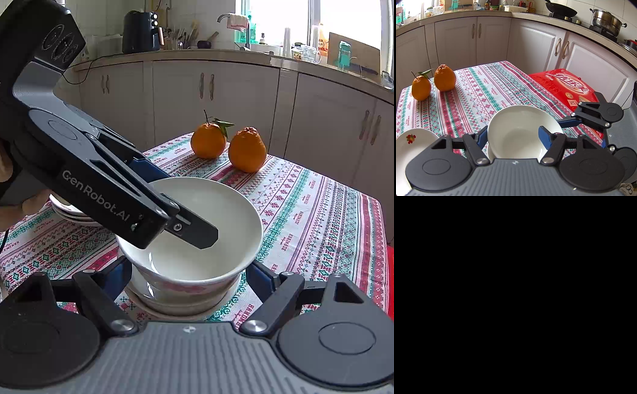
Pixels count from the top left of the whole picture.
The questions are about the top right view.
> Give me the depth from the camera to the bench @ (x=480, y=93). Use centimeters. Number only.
35.9
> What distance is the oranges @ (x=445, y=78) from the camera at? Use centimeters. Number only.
30.0
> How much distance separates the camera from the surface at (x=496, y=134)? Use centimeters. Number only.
14.8
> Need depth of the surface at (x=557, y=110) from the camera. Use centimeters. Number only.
35.1
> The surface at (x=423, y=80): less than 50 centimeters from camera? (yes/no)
yes
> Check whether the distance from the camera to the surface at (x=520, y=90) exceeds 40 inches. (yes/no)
no
